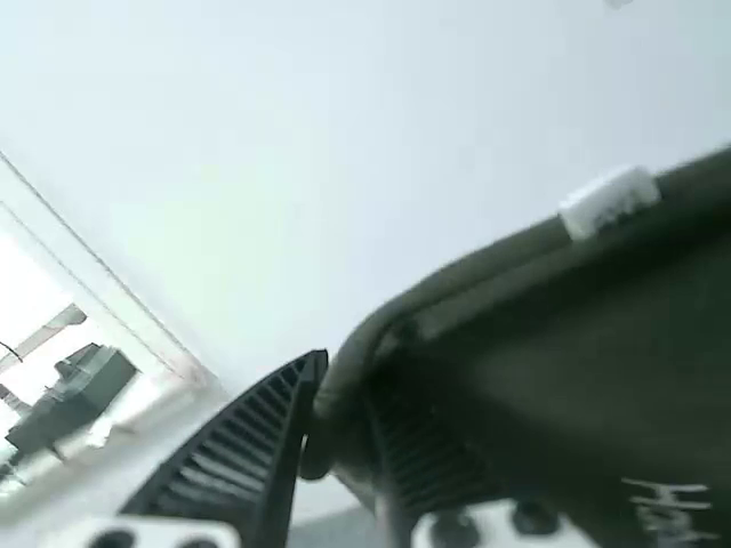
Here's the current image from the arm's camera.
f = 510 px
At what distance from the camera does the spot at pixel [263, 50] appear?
Roughly 19.1 in.
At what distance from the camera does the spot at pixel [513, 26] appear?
Roughly 18.2 in.
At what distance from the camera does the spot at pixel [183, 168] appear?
Roughly 21.1 in.
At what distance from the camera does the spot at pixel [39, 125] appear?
Roughly 20.7 in.
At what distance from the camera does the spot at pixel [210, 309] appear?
Roughly 23.8 in.
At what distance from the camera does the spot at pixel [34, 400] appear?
Roughly 26.7 in.
